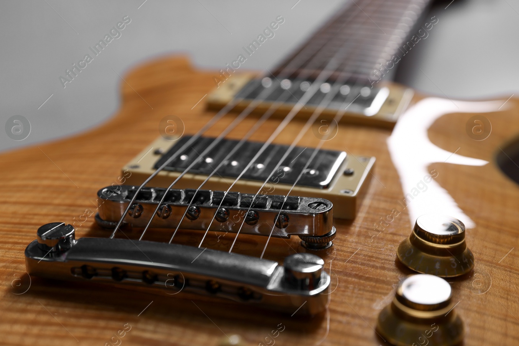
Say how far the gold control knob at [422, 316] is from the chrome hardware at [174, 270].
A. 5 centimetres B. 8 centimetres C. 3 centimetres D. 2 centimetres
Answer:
B. 8 centimetres
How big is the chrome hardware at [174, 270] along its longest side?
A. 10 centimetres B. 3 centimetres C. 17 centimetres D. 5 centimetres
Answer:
A. 10 centimetres
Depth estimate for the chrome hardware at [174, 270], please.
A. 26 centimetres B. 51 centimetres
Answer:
A. 26 centimetres
